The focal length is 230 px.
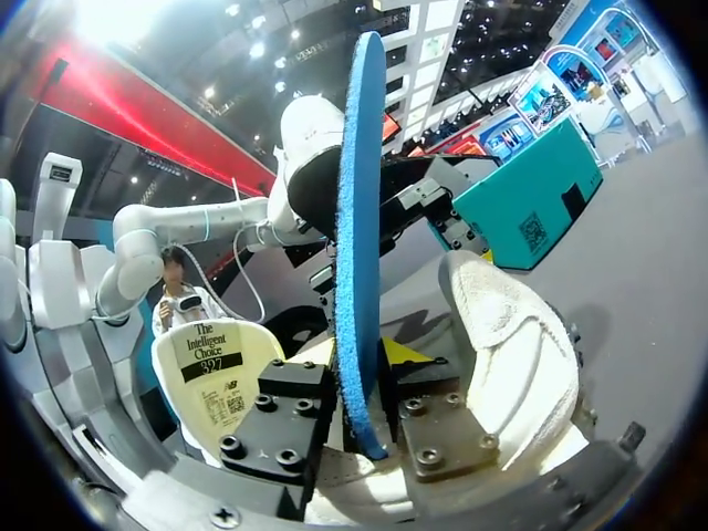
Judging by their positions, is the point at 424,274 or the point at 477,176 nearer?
the point at 424,274

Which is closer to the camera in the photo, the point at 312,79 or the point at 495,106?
the point at 312,79

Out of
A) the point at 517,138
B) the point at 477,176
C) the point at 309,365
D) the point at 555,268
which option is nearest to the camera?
the point at 309,365

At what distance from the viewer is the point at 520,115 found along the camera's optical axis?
4.834m

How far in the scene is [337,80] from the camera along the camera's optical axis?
4.752 meters

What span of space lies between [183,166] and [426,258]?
19.489 ft

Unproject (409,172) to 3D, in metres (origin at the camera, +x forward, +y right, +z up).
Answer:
(2.574, 0.592, 0.966)

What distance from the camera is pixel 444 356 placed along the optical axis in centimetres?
24.1

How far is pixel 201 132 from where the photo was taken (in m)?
4.057

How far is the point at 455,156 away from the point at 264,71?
450.4cm

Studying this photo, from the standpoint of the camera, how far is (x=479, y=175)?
2.479 meters

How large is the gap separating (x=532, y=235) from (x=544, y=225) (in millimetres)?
30

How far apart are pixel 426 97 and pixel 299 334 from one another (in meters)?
7.375

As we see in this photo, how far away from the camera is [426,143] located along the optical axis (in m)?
6.609

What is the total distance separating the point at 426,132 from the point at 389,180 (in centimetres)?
531.3

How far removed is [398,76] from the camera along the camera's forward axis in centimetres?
511.6

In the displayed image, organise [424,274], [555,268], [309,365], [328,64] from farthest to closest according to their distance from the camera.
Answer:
[328,64] → [424,274] → [555,268] → [309,365]

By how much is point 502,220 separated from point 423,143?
7463 mm

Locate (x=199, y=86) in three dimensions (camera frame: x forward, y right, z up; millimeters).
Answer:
(3200, -3459, 3655)

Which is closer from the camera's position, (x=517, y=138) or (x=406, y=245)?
(x=406, y=245)

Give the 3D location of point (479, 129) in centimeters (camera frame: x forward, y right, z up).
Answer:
(576.8, 369.5, 383.1)

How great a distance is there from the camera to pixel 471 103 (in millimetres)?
5973

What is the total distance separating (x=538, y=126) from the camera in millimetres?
4388
